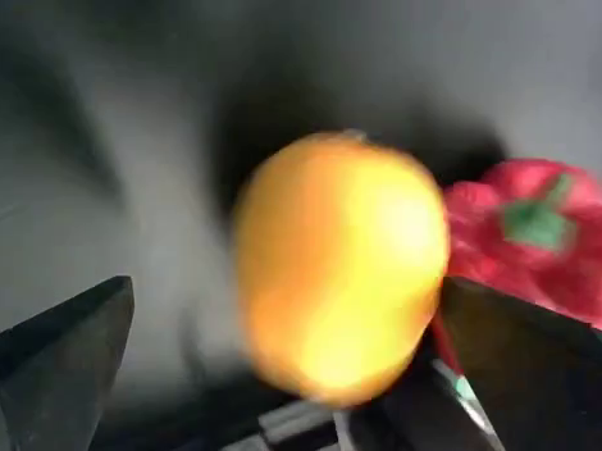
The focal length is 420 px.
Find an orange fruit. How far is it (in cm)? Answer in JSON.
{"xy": [342, 262], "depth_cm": 9.7}
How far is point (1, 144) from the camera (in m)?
0.113
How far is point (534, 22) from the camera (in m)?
0.134
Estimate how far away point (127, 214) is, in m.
0.135
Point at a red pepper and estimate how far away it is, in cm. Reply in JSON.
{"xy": [547, 244], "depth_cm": 12.7}
